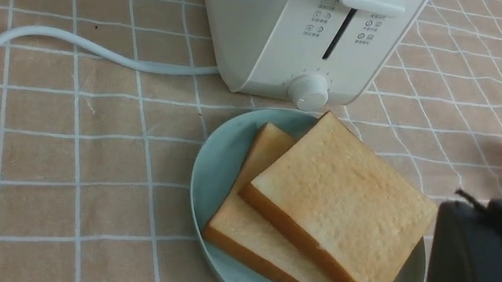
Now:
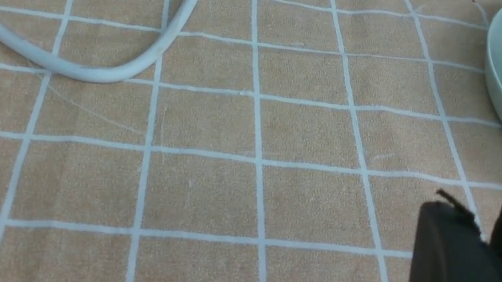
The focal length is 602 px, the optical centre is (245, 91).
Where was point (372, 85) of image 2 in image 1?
[99, 212]
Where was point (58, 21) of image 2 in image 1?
out of view
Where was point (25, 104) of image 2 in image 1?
out of view
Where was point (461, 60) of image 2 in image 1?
[177, 178]
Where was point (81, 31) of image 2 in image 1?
out of view
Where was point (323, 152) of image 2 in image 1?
out of view
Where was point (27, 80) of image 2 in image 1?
out of view
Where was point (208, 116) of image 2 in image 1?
out of view
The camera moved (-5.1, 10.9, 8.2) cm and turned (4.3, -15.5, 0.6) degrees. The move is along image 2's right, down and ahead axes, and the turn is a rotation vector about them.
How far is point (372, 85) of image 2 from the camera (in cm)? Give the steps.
Match in image 1: (99, 212)
Lens distortion: small
With the camera's turn undone = (99, 212) rotated by (-4.3, 15.5, -0.6) degrees = (265, 257)
Shift in y = 257 − 85 = 172 px
Pixels from centre = 257 − 91 = 166 px
Depth = (focal length × move down − pixels from centre × move ahead) / shift = (602 × 10.9 − 166 × 8.2) / 172 = (6561.8 − 1361.2) / 172 = 5200.6 / 172 = 30.2 cm
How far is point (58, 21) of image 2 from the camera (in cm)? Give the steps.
Match in image 1: out of view, so can't triangulate
Depth ≈ 28.8 cm
